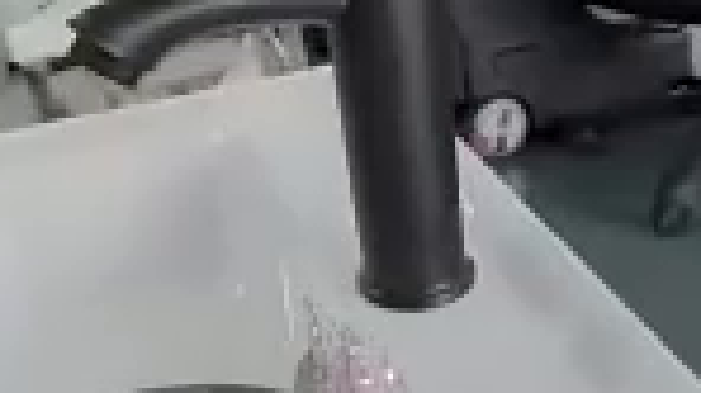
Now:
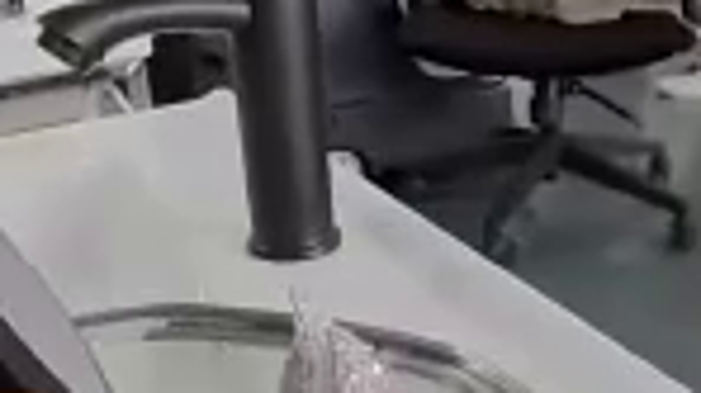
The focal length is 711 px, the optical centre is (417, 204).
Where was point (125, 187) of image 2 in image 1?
[248, 173]
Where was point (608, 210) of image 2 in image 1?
out of view
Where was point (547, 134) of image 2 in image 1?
out of view
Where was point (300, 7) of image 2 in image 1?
out of view
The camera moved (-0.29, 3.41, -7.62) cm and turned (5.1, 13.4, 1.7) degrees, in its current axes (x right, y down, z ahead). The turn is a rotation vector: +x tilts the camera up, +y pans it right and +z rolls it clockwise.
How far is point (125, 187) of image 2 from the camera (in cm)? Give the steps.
In image 1: (248, 173)
Lens distortion: too large to triangulate
Estimated depth ~ 43.8 cm
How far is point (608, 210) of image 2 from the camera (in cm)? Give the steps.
In image 1: out of view, so can't triangulate
Estimated depth ~ 150.3 cm
